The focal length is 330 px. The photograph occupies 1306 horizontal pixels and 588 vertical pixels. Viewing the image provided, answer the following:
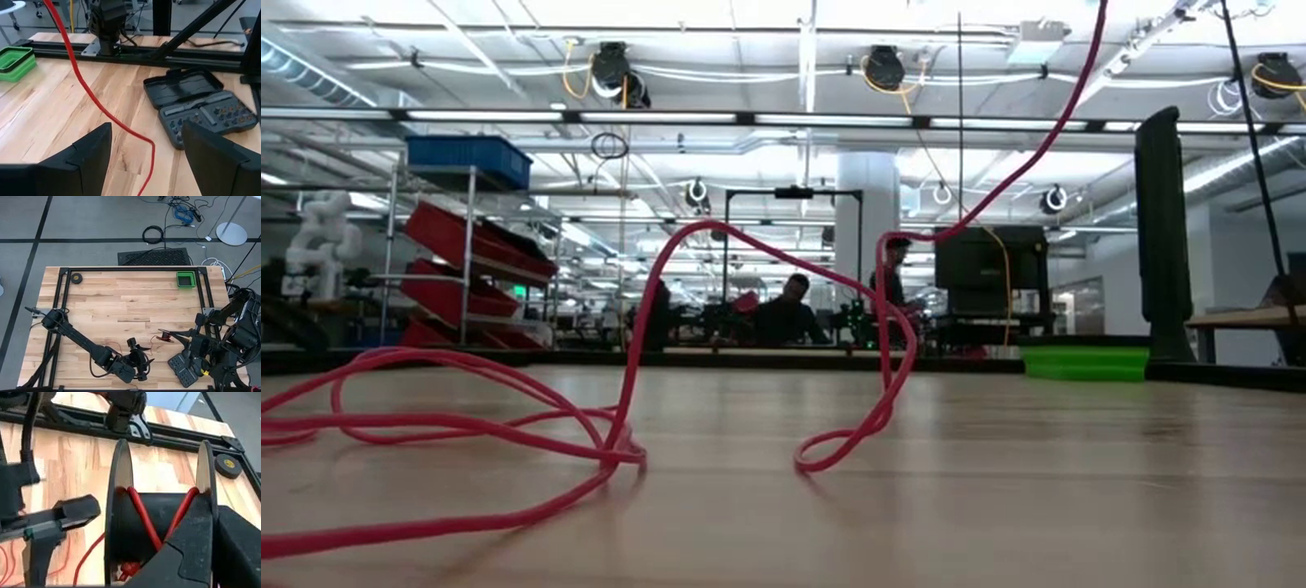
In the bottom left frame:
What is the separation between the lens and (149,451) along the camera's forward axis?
0.80m

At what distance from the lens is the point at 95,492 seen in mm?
658

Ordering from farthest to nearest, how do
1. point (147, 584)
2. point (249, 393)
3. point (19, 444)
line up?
point (249, 393) → point (19, 444) → point (147, 584)

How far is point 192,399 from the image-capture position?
80.86 inches

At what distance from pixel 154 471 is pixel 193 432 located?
8.63 inches

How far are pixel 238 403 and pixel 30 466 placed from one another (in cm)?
319.2

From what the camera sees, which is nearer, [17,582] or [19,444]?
[17,582]

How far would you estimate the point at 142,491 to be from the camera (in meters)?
0.70

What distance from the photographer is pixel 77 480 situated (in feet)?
2.17

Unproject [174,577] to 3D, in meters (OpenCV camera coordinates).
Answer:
(0.008, 0.016, 0.061)

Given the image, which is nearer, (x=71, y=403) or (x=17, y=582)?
(x=17, y=582)

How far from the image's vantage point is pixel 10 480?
9.94 inches

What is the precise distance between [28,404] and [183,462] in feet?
1.83

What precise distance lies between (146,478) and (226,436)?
34.3 cm

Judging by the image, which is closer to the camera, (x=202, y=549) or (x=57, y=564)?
(x=202, y=549)

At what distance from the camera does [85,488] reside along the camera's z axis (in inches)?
25.76

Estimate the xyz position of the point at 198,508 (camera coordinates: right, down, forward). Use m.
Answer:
(0.021, 0.005, 0.098)

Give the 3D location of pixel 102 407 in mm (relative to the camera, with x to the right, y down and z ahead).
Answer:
(-72, -215, 864)

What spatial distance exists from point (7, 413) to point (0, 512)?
1.651 feet

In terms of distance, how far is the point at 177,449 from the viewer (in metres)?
0.84

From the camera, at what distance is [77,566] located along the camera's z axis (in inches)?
21.07

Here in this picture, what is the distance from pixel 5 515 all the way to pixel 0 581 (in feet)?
0.86

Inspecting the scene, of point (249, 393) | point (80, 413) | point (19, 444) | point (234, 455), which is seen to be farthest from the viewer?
point (249, 393)
